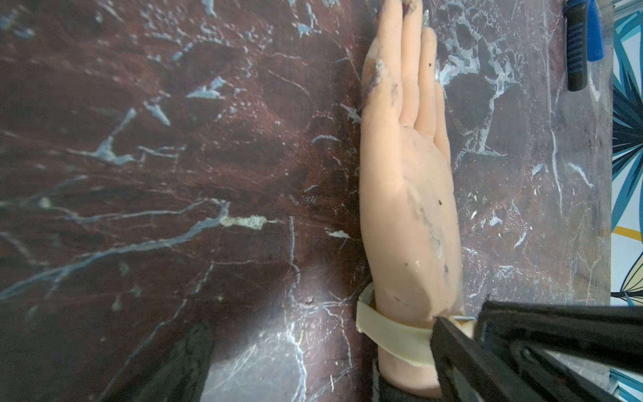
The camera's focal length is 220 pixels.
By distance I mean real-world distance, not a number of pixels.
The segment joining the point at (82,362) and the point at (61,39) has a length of 0.105 m.
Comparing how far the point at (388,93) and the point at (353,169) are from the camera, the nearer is the point at (388,93).
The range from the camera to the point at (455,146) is 0.186 m.
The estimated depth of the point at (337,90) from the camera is 0.130 m.
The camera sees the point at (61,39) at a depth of 0.076 m.
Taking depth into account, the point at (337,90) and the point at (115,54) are 0.099 m apart.
